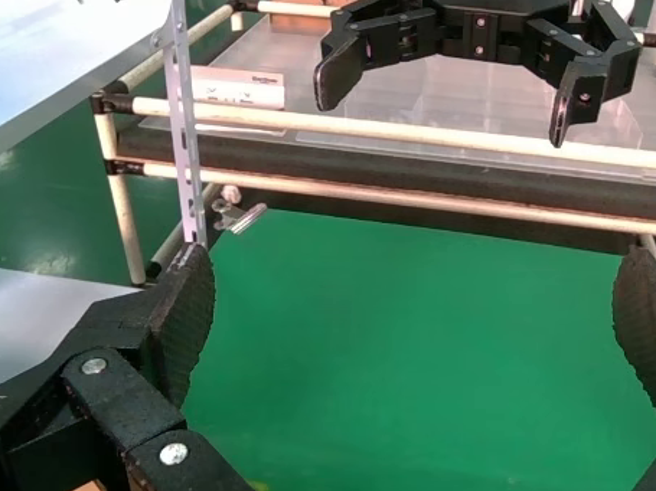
### Can you tell how far the surface at (493,74) is from the camera (centimeters)?
126

### Say how far the surface at (377,323) is from the surface at (413,402). Report lengths in centimeters.
11

### Length of the straight line joining the surface at (257,196) and the surface at (457,395) (centimeters)?
58

### Depth reading at the surface at (257,196) (centimeters)?
107

### Estimate how far from the lens the surface at (413,402) is. Report lengths in centimeters.
58

### Of the surface at (420,257) and the surface at (457,395), which one is farther from the camera?
surface at (420,257)

### I'd like the distance from the camera to the surface at (131,7). Report lengths in centimeters.
60

### Measure the surface at (493,74) to the surface at (420,257), straight line. Report lengths in centimeters.
67

